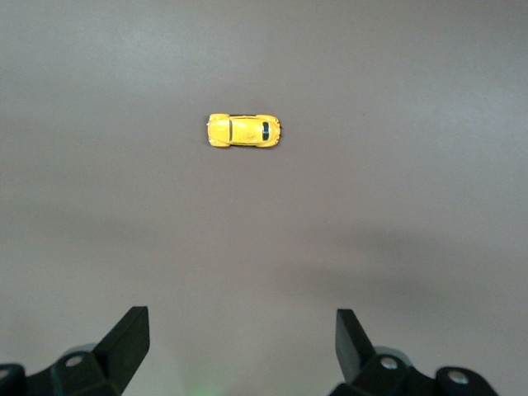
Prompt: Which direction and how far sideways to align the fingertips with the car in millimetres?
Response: 40 mm left.

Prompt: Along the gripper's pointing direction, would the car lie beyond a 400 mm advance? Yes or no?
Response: No.

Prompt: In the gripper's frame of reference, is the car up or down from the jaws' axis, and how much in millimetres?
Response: 124 mm up.

